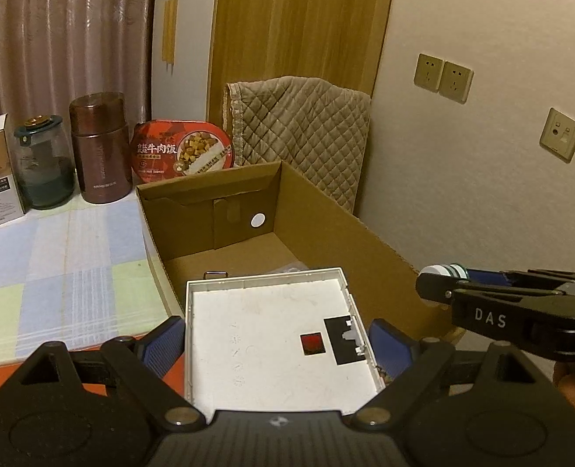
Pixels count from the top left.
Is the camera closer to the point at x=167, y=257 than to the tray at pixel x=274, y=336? No.
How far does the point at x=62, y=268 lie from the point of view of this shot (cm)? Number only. 40.0
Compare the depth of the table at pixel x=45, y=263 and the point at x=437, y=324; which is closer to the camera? point at x=437, y=324
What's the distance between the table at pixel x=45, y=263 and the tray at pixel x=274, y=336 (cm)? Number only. 43.8
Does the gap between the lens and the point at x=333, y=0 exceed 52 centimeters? Yes.
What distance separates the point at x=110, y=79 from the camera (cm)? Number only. 116.0
